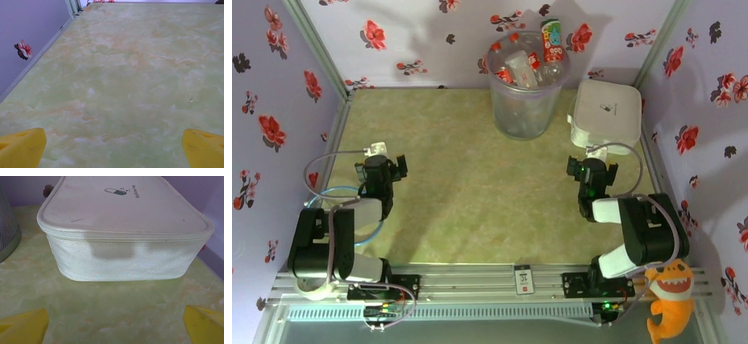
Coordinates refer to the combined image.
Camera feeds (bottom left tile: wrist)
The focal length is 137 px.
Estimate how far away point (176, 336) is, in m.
0.17
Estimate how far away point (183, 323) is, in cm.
17.6
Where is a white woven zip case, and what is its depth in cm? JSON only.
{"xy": [122, 256], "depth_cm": 16.9}
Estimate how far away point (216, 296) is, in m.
0.21
